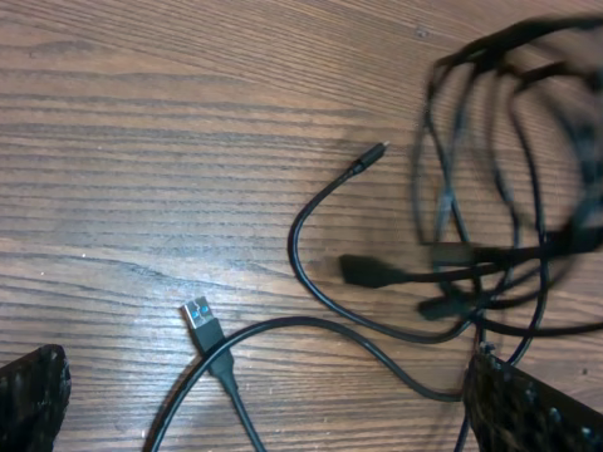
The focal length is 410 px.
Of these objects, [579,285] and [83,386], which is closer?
[83,386]

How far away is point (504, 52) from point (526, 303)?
0.24m

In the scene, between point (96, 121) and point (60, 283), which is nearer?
point (60, 283)

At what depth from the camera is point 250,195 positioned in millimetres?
240

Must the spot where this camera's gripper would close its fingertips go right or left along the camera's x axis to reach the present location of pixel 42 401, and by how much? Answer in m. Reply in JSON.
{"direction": "left", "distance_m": 0.045}

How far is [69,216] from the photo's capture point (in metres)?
0.19

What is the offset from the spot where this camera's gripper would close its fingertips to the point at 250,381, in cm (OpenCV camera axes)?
(-1.9, 4.6, 11.4)

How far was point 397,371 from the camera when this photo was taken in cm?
24.6

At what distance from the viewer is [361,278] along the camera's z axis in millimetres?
256

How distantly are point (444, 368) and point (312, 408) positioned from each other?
0.314 ft

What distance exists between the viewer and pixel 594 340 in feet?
1.09

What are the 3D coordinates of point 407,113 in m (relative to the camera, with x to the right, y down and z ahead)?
(0.080, -0.086, 0.318)

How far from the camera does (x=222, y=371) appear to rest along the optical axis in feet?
0.66

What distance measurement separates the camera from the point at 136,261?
20.1 centimetres

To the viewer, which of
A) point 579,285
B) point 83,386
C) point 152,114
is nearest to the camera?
point 83,386

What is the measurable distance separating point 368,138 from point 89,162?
0.18 m

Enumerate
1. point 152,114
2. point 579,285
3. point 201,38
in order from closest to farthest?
1. point 152,114
2. point 201,38
3. point 579,285

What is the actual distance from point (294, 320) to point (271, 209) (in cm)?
6.6

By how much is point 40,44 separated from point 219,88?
0.10 meters

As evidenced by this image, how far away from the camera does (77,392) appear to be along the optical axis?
0.572ft

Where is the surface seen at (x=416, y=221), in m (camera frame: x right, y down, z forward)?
(0.079, -0.003, 0.290)

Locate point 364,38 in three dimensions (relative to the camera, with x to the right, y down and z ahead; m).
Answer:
(0.049, -0.147, 0.323)

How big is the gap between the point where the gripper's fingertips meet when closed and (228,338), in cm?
12.0

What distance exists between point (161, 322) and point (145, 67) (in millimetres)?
148

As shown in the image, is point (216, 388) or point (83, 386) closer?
point (83, 386)

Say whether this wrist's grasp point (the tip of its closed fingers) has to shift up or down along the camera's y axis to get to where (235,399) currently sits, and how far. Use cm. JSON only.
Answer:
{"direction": "down", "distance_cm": 5.3}

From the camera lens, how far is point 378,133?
29.9cm
